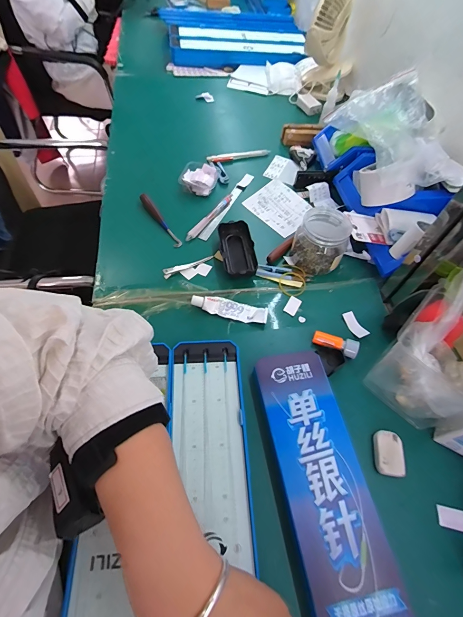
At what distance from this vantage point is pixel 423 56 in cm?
60.9

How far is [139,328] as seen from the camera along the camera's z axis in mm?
311

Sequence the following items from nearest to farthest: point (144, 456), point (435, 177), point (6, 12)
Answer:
1. point (144, 456)
2. point (435, 177)
3. point (6, 12)

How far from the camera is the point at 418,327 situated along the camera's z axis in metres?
0.38

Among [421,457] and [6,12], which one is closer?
[421,457]

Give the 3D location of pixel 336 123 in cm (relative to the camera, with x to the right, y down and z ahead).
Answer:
(19.3, -33.9, 57.6)

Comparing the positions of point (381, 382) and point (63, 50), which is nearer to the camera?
point (381, 382)

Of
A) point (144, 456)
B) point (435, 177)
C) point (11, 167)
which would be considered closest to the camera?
point (144, 456)

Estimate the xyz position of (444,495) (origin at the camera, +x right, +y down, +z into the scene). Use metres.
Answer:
(0.244, 0.214, 0.361)

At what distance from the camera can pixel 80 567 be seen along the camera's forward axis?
0.975ft

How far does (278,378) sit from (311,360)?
0.168 ft

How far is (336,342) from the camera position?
1.416 feet

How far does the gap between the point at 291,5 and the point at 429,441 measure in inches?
61.18

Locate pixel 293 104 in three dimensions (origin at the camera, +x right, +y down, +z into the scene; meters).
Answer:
(0.169, -0.556, 0.858)

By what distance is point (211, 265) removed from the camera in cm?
51.3

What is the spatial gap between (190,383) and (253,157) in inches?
20.71

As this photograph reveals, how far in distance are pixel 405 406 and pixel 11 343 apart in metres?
0.42

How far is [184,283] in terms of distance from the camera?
1.605 feet

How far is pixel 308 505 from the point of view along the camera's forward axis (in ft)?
1.06

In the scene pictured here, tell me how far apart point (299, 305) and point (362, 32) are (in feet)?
2.66

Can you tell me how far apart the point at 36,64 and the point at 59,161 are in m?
0.65

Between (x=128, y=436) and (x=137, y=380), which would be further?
(x=137, y=380)

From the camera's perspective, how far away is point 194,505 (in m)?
0.33
